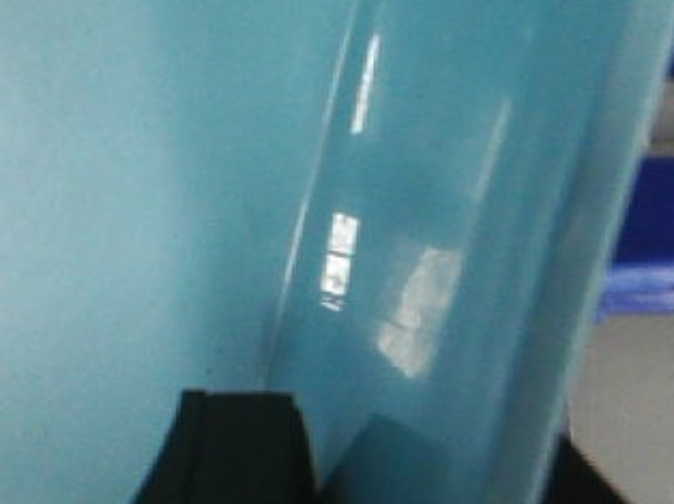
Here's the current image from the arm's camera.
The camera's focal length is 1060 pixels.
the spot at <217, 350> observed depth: 17.1 cm.
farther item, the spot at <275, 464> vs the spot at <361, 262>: The spot at <361, 262>.
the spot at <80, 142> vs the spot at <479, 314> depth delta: 7.3 cm.
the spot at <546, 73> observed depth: 8.4 cm.
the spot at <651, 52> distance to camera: 7.2 cm.
